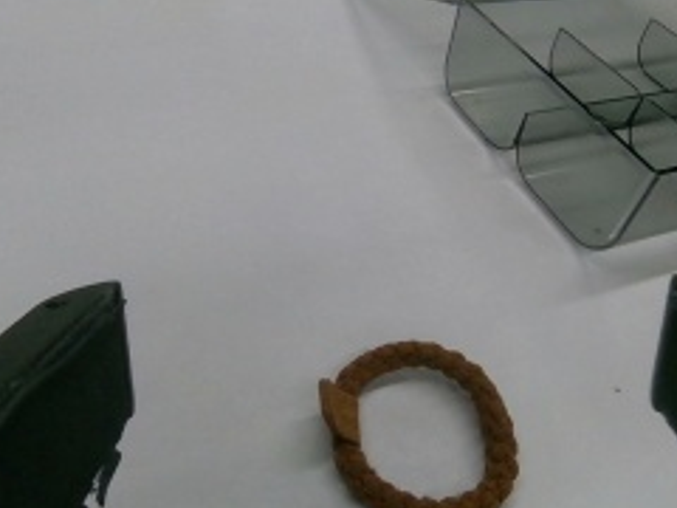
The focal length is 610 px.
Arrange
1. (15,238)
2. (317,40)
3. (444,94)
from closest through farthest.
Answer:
(15,238), (444,94), (317,40)

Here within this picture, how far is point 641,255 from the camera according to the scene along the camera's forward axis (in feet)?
0.750

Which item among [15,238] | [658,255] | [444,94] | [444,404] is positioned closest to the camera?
[444,404]

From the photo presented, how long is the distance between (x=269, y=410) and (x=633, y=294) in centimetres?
13.4

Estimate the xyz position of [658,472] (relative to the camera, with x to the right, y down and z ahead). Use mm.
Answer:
(88, 60, 168)

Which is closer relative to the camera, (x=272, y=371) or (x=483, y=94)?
(x=272, y=371)

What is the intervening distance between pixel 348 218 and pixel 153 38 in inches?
5.84

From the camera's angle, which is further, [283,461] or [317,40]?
[317,40]

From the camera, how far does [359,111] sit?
0.272 m

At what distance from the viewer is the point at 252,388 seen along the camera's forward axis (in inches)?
6.72

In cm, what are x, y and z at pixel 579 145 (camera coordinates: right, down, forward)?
(8.4, -3.8, 21.5)

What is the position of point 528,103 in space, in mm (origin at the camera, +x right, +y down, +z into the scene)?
(72, -57, 234)

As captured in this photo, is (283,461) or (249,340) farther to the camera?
(249,340)

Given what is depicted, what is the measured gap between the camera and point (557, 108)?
220mm

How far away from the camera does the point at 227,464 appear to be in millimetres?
154

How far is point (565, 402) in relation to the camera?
0.591 feet

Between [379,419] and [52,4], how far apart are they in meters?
0.271

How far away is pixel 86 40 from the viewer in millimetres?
286

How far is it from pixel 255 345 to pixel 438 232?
3.27 inches

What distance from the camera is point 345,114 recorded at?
0.270 metres

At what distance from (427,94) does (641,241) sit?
115 millimetres

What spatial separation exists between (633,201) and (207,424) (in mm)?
150

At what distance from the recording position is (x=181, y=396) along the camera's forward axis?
166 mm
